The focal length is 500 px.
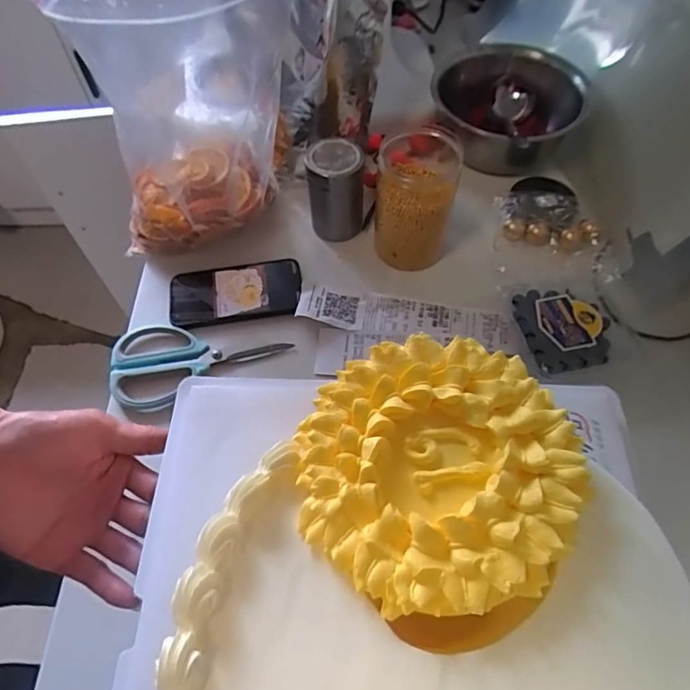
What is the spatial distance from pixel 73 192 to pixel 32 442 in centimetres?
77.9

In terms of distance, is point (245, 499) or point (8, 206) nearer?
point (245, 499)

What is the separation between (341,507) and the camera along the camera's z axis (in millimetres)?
221

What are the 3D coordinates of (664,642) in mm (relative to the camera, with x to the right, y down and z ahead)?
(129, 120, 202)

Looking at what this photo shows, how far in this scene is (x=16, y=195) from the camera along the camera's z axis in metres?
1.49

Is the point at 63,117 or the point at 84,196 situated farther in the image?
the point at 84,196

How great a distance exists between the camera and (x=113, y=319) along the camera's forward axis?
6.084 feet

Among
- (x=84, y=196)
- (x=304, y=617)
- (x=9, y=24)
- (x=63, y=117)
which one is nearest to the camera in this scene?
(x=304, y=617)

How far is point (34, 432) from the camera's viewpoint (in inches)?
12.91

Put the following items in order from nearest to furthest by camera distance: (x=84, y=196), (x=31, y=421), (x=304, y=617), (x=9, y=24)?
(x=304, y=617)
(x=31, y=421)
(x=84, y=196)
(x=9, y=24)

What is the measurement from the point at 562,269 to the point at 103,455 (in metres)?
0.50

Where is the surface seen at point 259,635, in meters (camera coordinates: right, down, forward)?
(-0.034, 0.115, 0.200)

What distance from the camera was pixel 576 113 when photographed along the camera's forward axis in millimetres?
659

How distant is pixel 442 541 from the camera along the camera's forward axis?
0.21 meters

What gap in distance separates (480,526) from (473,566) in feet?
0.06

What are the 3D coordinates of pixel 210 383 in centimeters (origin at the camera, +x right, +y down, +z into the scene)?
(-9.7, 2.8, 36.1)

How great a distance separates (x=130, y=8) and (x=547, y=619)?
1.496ft

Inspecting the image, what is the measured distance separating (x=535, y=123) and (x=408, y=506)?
25.60 inches

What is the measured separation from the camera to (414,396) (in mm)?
250

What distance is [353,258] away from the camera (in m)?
0.64

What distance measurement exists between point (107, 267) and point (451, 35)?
33.66 inches

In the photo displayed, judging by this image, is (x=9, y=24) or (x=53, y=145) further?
(x=9, y=24)

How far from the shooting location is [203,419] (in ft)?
1.14
